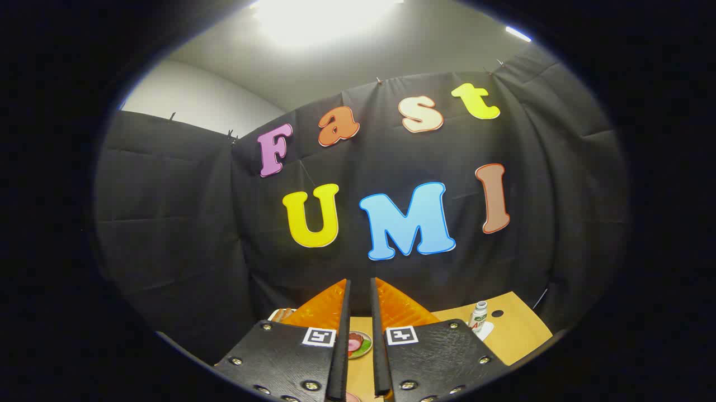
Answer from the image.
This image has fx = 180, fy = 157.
Input: Depth estimate for the point at (457, 157), please. (Unit: metres) Roughly is fine.
Output: 0.61 meters
Input: Relative to the camera, is the point at (471, 90) farther off than the point at (253, 181)?
Output: nope
Input: depth of the point at (353, 248)
(Unit: metres) Roughly is fine.
Output: 0.75 meters
